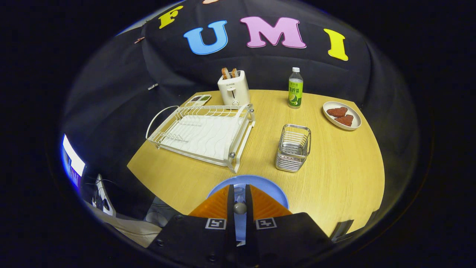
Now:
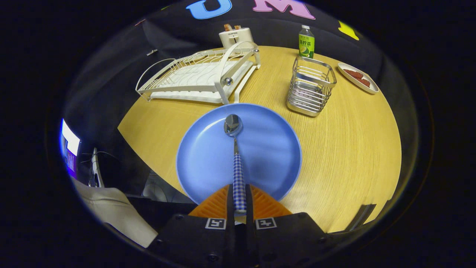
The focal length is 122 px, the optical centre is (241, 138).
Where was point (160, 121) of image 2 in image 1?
[175, 172]
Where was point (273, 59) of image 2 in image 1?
[264, 111]
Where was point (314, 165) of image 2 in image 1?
[294, 206]
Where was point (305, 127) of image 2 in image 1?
[287, 180]
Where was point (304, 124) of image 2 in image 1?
[287, 178]
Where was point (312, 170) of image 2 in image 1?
[293, 209]
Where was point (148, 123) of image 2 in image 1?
[163, 171]
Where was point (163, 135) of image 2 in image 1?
[180, 185]
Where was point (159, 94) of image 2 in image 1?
[169, 148]
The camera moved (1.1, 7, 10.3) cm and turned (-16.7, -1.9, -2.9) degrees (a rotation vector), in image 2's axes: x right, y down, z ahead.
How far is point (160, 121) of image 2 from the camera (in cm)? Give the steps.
Same point in image 1: (175, 172)
Lens distortion: too large to triangulate
Depth by eye ≈ 29.0 cm
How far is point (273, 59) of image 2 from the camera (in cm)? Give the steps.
Same point in image 1: (264, 111)
Lens distortion: too large to triangulate
Depth by eye ≈ 36.0 cm
